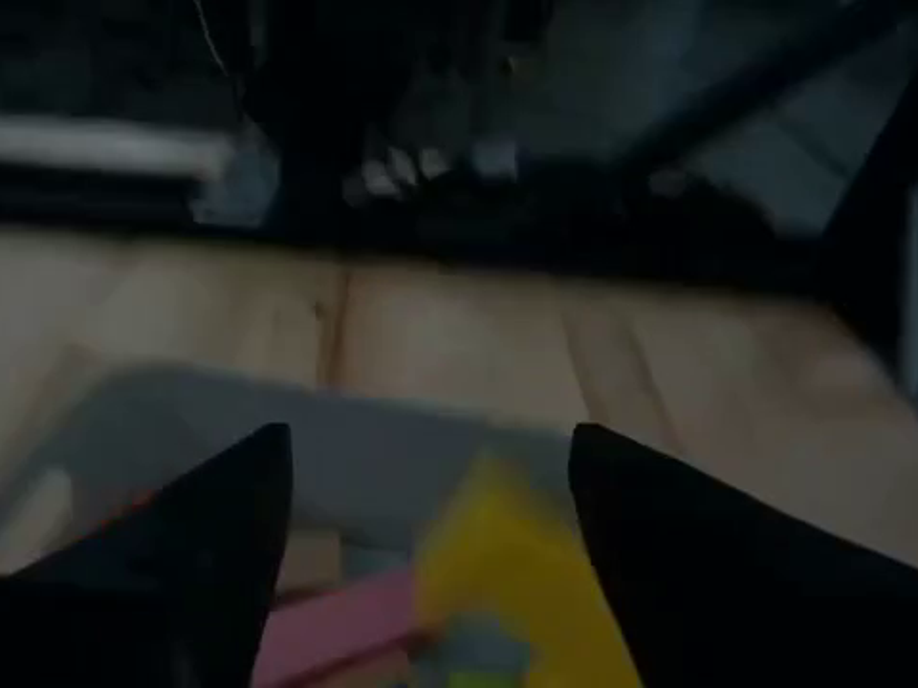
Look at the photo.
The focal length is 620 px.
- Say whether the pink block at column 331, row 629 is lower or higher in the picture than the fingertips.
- In the picture, the pink block at column 331, row 629 appears lower than the fingertips.
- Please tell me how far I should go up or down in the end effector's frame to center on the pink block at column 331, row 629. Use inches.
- Move 3.9 in down.
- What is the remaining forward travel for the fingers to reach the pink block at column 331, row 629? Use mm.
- I'd say 61 mm.
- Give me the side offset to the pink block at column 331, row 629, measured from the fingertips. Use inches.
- It comes to 1.0 in to the left.
